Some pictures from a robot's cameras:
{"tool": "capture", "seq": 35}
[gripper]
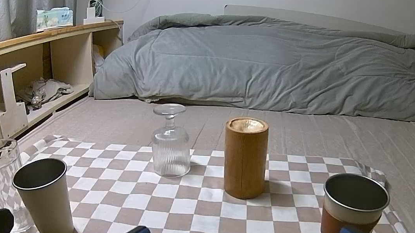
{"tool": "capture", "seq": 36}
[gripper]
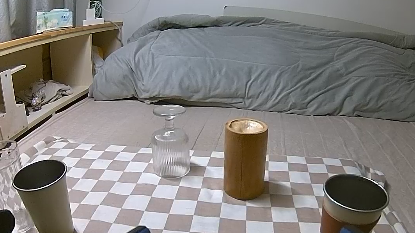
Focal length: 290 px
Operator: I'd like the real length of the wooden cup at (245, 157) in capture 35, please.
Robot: 134 mm.
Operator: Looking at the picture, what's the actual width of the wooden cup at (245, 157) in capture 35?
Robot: 65 mm.
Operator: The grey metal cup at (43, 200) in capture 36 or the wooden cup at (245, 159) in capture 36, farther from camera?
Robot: The wooden cup.
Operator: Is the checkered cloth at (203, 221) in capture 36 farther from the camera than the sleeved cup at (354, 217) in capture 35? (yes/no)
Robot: Yes.
